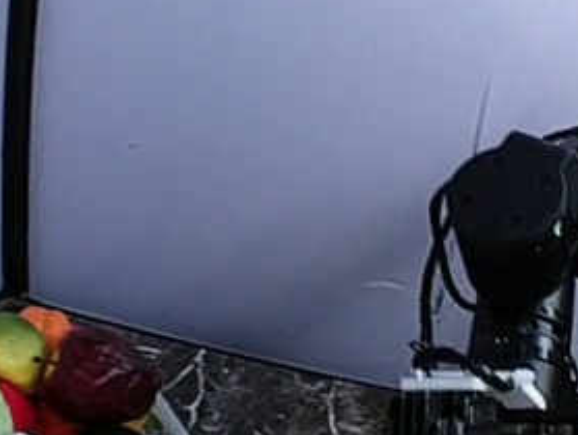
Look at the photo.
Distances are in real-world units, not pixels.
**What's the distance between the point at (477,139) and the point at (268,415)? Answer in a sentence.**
The real-world distance between the point at (477,139) and the point at (268,415) is approximately 406 mm.

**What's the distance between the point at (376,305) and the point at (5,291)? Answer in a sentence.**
The real-world distance between the point at (376,305) and the point at (5,291) is approximately 545 mm.

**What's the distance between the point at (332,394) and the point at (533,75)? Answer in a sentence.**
The real-world distance between the point at (332,394) and the point at (533,75) is approximately 452 mm.

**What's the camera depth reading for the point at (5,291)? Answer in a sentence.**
The point at (5,291) lies at roughly 1005 mm from the camera.

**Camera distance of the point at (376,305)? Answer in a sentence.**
The point at (376,305) appears at a camera distance of 927 mm.

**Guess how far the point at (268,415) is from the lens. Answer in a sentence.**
The point at (268,415) lies at roughly 797 mm from the camera.

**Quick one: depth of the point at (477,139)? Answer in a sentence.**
The range from the camera to the point at (477,139) is 825 mm.

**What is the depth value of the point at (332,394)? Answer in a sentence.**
The point at (332,394) is at a depth of 851 mm.

